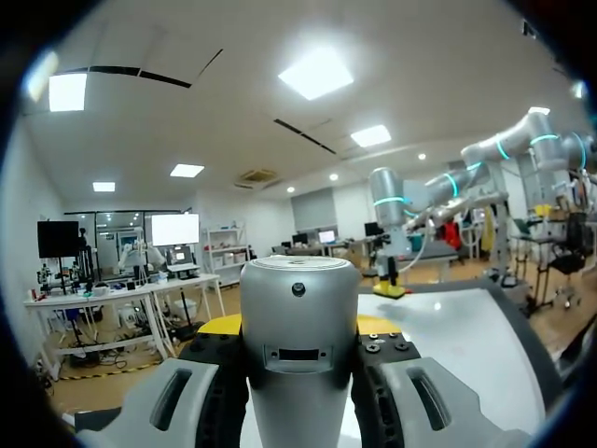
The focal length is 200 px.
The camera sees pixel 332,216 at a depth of 5.5 m.
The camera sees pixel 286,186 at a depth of 5.3 m.
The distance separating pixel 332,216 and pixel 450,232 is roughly 3.2 m.
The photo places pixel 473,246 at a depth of 3.5 m.
